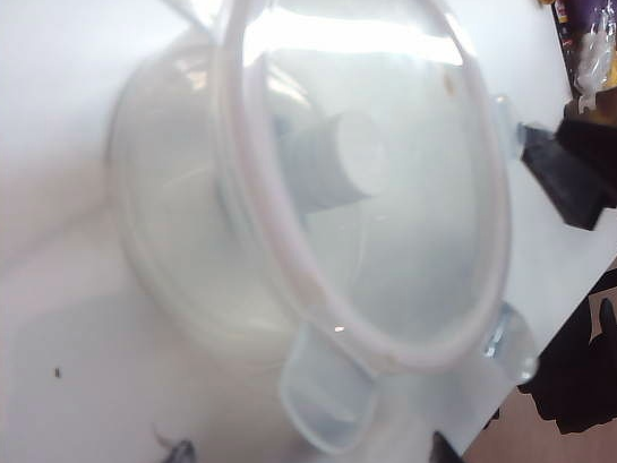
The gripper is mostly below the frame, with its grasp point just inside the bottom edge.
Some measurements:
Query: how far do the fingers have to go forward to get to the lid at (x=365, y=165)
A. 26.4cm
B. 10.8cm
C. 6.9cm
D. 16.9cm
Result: B. 10.8cm
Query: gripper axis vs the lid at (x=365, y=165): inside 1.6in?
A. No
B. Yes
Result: B. Yes
